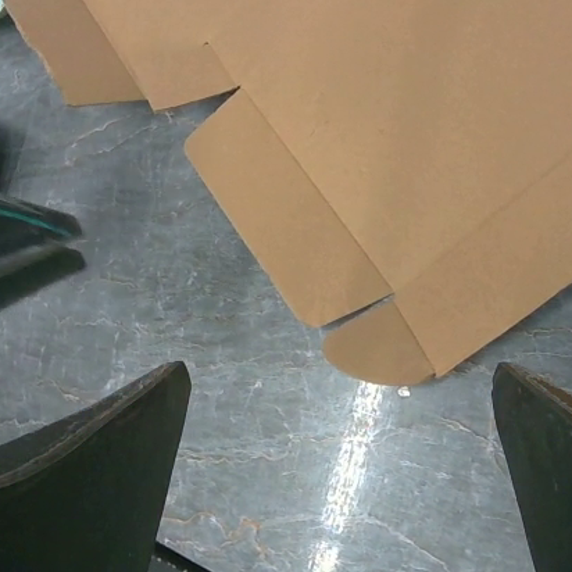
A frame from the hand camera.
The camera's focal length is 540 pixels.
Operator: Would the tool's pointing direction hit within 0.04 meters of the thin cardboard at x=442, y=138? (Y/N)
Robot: N.
